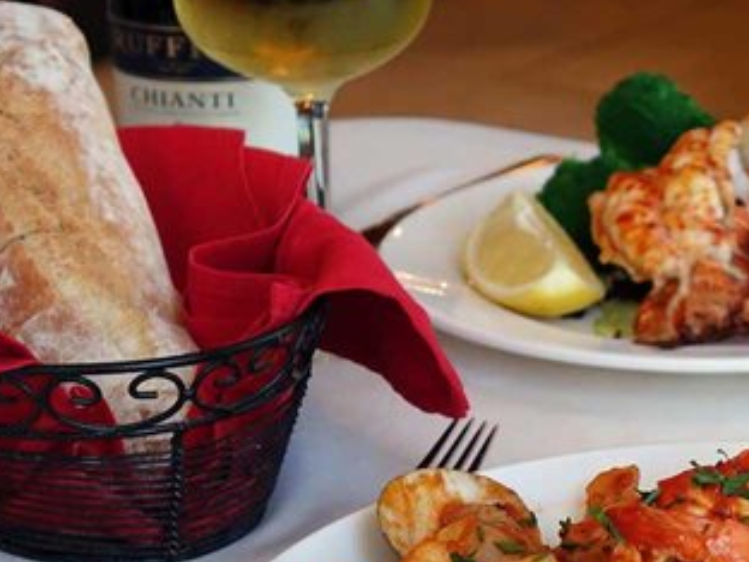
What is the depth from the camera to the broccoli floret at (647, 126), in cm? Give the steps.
Edges: (602, 157), (692, 96)
Actual span parallel to the image plane ≈ 6.3 cm
Span in pixels = √((692 - 602)² + (157 - 96)²) = 109 px
Focal length ≈ 2400 px
Distance = focal length · actual span / span in pixels = 2400 · 6.3 / 109 = 138.7 cm
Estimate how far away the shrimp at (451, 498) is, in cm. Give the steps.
Edges: (381, 533), (525, 503)
Actual span parallel to the image plane ≈ 5.5 cm
Span in pixels = √((525 - 381)² + (533 - 503)²) = 147 px
Distance = focal length · actual span / span in pixels = 2400 · 5.5 / 147 = 89.8 cm
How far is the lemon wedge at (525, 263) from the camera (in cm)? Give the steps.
Edges: (492, 208), (579, 314)
Actual span parallel to the image plane ≈ 7.2 cm
Span in pixels = √((579 - 492)² + (314 - 208)²) = 137 px
Distance = focal length · actual span / span in pixels = 2400 · 7.2 / 137 = 126.1 cm
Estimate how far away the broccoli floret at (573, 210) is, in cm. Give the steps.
Edges: (611, 159), (590, 262)
Actual span parallel to the image plane ≈ 5.9 cm
Span in pixels = √((611 - 590)² + (262 - 159)²) = 105 px
Distance = focal length · actual span / span in pixels = 2400 · 5.9 / 105 = 134.9 cm
